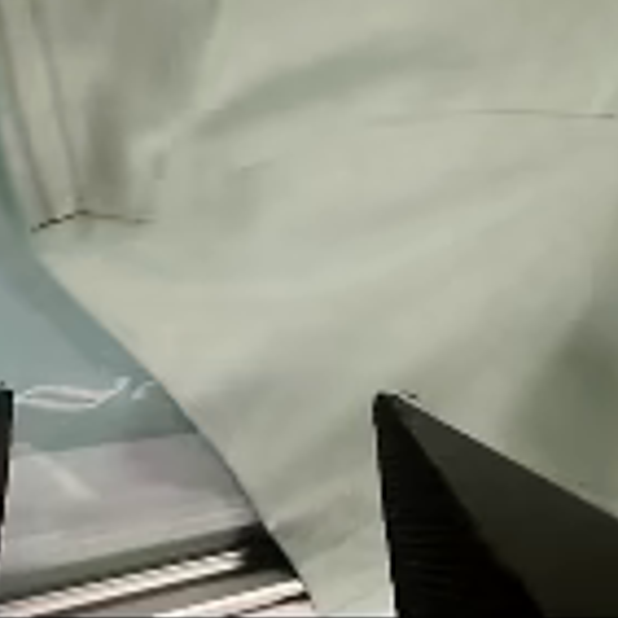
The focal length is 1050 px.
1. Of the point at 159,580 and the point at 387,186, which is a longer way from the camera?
The point at 159,580
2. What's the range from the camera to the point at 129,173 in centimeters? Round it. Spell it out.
Nineteen centimetres
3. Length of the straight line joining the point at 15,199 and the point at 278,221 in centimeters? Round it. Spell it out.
Six centimetres
